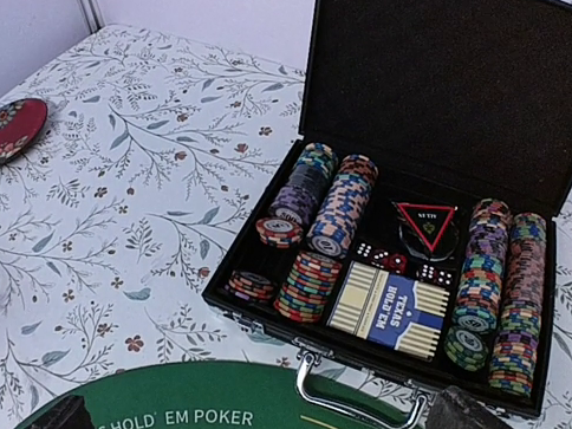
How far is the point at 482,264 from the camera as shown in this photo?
1.043ft

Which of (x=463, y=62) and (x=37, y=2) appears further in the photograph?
(x=37, y=2)

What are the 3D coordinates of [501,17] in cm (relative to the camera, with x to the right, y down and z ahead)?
(19.5, -17.4, 29.5)

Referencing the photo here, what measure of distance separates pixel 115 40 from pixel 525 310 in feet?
2.542

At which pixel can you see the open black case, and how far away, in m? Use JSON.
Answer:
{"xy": [443, 110], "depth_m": 0.359}

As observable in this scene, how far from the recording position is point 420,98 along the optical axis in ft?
1.194

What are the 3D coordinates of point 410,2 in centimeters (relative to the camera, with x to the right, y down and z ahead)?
(11.7, -19.2, 32.2)

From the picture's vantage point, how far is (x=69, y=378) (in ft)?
0.998

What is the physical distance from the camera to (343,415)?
0.287 m

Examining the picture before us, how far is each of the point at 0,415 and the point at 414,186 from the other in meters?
0.462

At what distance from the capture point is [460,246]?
359 millimetres

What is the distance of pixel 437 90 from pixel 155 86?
40.7cm

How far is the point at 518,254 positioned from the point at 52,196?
1.686 ft

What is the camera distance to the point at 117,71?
1.983 feet

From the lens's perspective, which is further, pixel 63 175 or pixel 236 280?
pixel 63 175

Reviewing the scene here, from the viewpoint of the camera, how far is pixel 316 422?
28.4 centimetres

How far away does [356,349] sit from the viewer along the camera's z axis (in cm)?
28.9

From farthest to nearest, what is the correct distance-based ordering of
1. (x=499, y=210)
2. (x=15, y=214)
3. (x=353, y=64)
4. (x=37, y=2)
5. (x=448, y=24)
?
(x=37, y=2), (x=15, y=214), (x=353, y=64), (x=499, y=210), (x=448, y=24)
